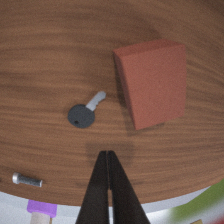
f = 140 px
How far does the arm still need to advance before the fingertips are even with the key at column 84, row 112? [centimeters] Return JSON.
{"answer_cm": 2.5}

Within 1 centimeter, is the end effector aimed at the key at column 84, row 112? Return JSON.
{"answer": false}

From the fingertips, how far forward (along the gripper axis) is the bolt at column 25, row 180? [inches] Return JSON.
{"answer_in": 0.7}

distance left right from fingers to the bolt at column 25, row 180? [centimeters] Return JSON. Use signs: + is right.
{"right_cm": -11.1}

